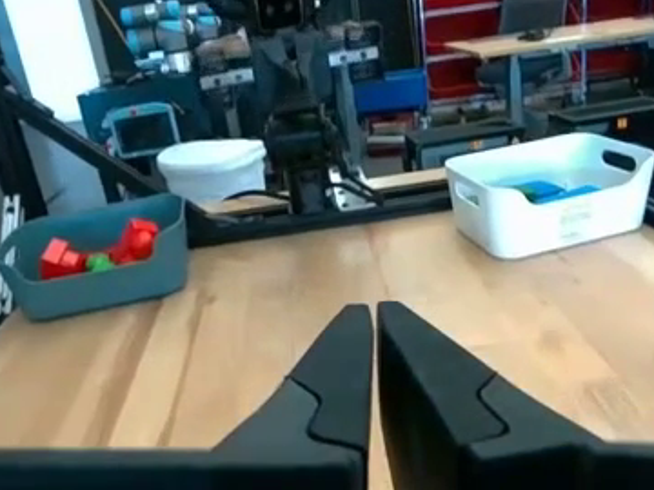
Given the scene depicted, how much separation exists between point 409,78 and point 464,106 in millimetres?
535

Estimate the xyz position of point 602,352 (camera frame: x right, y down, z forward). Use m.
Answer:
(0.210, 0.082, 0.457)

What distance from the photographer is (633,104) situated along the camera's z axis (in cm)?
245.6

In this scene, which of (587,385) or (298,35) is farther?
(298,35)

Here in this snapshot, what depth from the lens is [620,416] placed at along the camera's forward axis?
39.2 centimetres

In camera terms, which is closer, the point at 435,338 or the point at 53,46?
the point at 435,338

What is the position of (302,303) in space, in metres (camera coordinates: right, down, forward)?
(-0.025, 0.058, 0.590)

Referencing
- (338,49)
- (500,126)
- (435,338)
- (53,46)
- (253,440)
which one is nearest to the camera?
(253,440)

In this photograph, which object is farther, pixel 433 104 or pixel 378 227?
pixel 433 104

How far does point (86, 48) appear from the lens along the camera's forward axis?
4.443m

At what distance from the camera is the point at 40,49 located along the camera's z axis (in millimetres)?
4457

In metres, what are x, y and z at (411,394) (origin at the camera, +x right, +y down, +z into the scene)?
(0.011, 0.019, 0.077)

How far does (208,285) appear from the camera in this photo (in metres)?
0.660

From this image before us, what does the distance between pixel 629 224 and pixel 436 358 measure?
62.9 centimetres

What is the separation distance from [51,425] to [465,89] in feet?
12.385

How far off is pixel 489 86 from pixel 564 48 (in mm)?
738

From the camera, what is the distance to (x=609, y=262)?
1.919 ft

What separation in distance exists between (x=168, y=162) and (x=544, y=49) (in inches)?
77.33

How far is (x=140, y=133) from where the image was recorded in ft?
8.731

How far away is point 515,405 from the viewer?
6.9cm

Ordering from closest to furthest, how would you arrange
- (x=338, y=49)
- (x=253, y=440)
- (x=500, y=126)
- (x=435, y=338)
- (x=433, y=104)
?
1. (x=253, y=440)
2. (x=435, y=338)
3. (x=338, y=49)
4. (x=500, y=126)
5. (x=433, y=104)

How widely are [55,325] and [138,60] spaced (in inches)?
93.22

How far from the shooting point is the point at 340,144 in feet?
2.444
